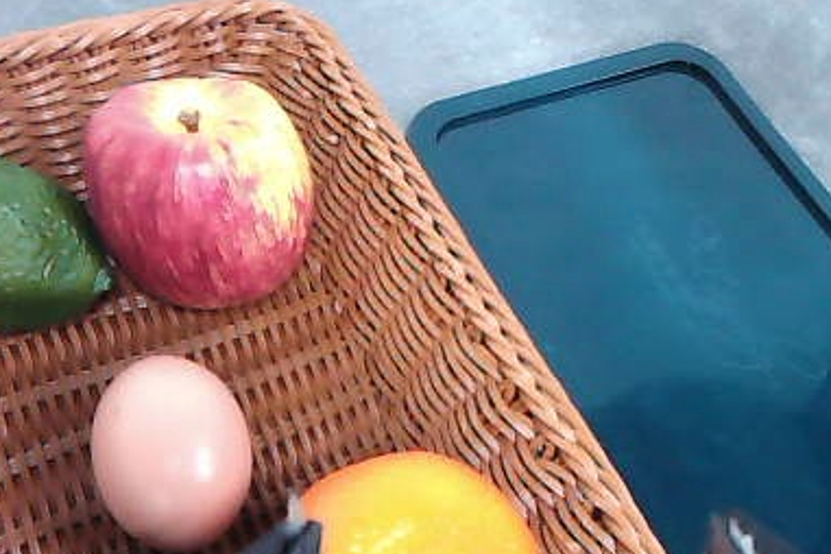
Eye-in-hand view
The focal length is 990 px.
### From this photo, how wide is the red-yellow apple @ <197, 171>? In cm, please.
roughly 6.8 cm

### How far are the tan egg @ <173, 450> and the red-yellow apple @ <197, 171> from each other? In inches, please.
roughly 3.3 in

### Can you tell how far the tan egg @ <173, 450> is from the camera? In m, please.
roughly 0.280 m

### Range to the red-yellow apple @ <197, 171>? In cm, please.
roughly 30.0 cm

